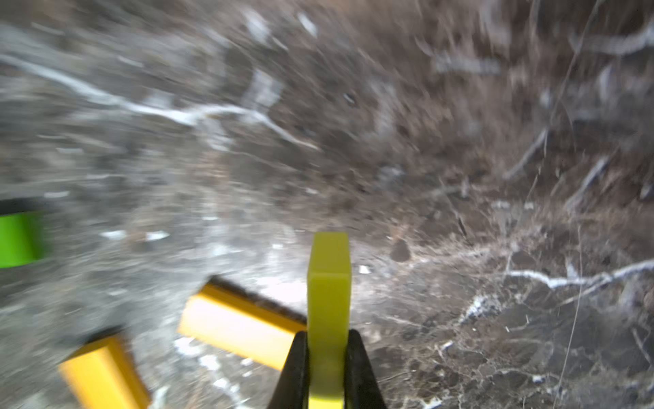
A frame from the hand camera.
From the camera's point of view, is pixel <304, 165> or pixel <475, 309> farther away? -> Pixel <475, 309> is further away.
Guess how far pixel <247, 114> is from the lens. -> Approximately 14.7 centimeters.
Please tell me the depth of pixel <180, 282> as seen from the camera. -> Roughly 16.5 centimeters.
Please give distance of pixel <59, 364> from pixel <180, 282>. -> My estimate is 11.3 centimeters.
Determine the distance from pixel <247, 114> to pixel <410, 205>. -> I'd say 12.4 centimeters.
